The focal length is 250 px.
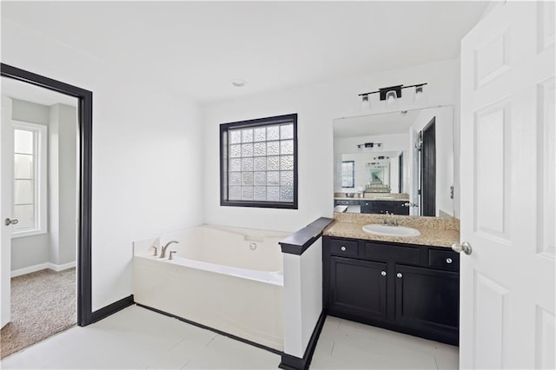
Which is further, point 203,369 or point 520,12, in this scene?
point 203,369

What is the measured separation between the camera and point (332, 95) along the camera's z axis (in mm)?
2787

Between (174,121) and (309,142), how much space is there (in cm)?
167

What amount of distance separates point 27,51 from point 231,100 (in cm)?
195

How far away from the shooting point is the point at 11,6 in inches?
63.2

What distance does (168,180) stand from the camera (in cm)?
302

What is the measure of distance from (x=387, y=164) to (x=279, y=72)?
1.46m

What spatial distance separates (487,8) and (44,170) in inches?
198

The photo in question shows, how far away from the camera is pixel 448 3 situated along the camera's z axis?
1.60 m

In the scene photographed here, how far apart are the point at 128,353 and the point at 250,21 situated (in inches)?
99.3

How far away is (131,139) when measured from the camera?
2572mm

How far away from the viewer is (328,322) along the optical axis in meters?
2.26

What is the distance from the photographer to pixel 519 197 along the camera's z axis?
3.23ft

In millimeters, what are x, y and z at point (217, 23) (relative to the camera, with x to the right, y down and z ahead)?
(-420, -1127, 1759)

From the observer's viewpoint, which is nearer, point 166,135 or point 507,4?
point 507,4

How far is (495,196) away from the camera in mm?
1115

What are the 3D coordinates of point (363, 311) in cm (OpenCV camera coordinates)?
(73, 108, 216)

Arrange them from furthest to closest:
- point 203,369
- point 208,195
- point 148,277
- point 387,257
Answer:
point 208,195
point 148,277
point 387,257
point 203,369

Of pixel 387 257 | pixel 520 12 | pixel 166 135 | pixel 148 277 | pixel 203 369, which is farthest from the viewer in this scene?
pixel 166 135

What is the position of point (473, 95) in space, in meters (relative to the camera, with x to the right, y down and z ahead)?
(0.97, -0.44, 1.26)

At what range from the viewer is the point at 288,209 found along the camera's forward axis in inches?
121

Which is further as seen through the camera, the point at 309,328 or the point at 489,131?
the point at 309,328

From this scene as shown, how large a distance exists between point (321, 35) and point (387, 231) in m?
1.81
